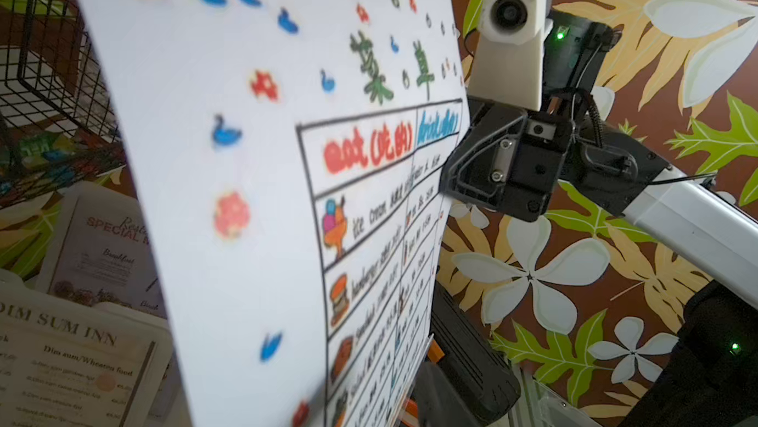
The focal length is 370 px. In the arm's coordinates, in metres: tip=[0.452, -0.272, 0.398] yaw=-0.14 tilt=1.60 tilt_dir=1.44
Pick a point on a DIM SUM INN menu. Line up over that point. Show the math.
DIM SUM INN menu: at (15, 380)
Going straight down, the gripper lands at: (345, 382)
Gap right in the picture ≈ -0.145 m
Gap up in the picture ≈ 0.110 m
Picture right, in the arm's axes = (cos(yaw), sin(yaw)) = (cos(-0.14), sin(-0.14)) = (0.990, -0.140)
Picture up, in the arm's axes = (-sin(yaw), cos(yaw)) = (0.140, 0.990)
Move = gap right × picture right + gap up × picture up = -0.145 × (0.990, -0.140) + 0.110 × (0.140, 0.990) = (-0.128, 0.129) m
Goal = tip + move = (0.452, -0.272) + (-0.128, 0.129) = (0.324, -0.143) m
Distance to move = √((-0.128)² + 0.129²) = 0.182 m
Already lined up (within 0.02 m)? 0.182 ≥ 0.02, so no
